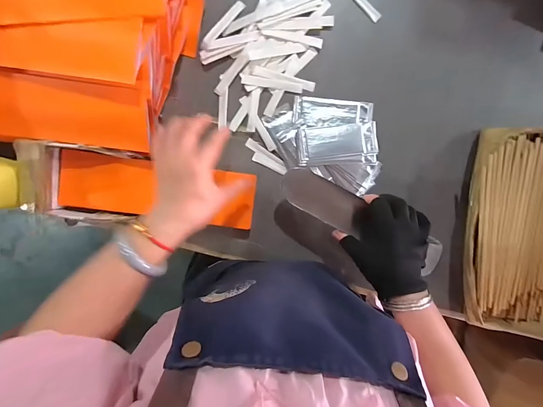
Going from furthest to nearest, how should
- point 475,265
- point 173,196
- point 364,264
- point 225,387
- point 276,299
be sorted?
point 475,265, point 364,264, point 173,196, point 276,299, point 225,387

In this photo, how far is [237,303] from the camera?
29.2 cm

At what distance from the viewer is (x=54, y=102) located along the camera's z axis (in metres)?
0.393

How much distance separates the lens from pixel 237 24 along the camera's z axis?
1.415ft

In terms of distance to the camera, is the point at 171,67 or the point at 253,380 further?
the point at 171,67

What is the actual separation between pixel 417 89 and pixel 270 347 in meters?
0.432

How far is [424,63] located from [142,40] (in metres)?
0.402

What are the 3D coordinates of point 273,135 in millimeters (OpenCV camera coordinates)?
(4, -104, 445)

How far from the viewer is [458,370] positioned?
12.86 inches

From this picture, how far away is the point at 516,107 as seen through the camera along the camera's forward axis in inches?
16.77

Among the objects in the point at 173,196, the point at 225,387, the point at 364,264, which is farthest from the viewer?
the point at 364,264

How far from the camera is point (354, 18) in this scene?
0.431 metres

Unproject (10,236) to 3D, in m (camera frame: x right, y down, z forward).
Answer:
(-0.961, 0.124, 1.126)

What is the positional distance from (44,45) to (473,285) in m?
0.671

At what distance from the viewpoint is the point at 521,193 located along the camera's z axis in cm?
40.1

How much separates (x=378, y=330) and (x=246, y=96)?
1.182 ft

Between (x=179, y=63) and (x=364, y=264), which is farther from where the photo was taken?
(x=179, y=63)

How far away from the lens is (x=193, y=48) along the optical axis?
0.435m

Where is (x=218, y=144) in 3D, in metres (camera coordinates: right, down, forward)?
(-0.064, -0.072, 0.358)

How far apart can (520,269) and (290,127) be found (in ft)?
1.355

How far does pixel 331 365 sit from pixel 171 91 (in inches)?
16.44

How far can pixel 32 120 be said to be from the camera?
1.289 ft

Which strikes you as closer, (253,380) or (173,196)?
(253,380)
